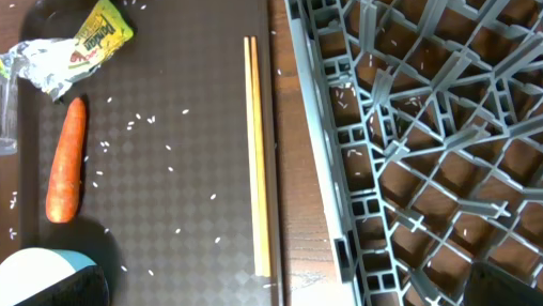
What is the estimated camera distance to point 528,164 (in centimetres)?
28.8

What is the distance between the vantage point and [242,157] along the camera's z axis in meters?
0.354

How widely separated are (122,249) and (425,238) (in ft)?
1.017

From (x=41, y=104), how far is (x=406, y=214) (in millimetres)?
424

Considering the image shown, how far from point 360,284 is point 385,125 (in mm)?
143

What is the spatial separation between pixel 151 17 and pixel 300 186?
252mm

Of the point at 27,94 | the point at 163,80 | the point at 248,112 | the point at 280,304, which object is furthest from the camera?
the point at 27,94

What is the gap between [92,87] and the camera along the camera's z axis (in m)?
0.407

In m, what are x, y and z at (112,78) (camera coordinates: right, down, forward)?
(-0.178, -0.083, 0.402)

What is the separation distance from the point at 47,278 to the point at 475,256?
15.90 inches

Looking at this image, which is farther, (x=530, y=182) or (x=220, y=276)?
(x=220, y=276)

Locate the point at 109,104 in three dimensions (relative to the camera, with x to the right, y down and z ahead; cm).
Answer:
(-18.1, -5.4, 39.9)

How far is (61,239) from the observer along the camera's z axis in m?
0.398

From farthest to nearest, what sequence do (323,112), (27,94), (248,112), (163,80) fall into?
(27,94) → (163,80) → (248,112) → (323,112)

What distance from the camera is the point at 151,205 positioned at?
37.4 cm

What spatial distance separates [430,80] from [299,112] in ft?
0.405

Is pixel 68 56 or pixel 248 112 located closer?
pixel 248 112

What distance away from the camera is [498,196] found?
11.38 inches

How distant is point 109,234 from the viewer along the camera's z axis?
38.3 centimetres

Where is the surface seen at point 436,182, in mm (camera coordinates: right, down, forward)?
(145, 26, 296)

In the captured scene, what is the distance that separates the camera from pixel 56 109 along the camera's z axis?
1.368 feet

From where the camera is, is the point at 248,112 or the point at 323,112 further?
the point at 248,112

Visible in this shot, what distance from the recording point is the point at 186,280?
35.6 cm
